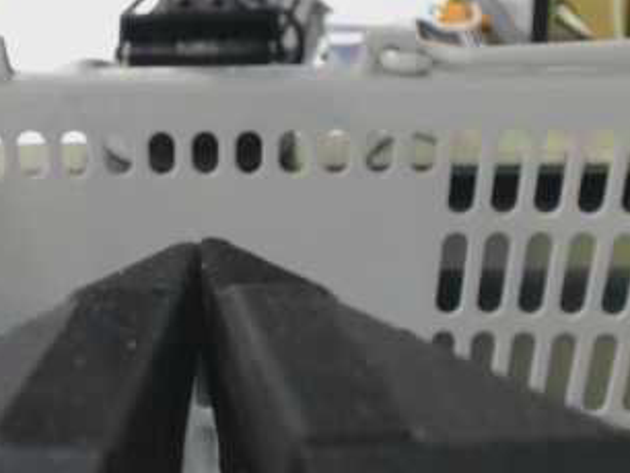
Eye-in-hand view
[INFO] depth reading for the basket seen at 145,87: 17 in.
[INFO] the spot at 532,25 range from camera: 43 in.
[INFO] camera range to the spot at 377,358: 4 in.
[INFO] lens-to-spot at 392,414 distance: 4 in.
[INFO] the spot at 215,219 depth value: 18 in.
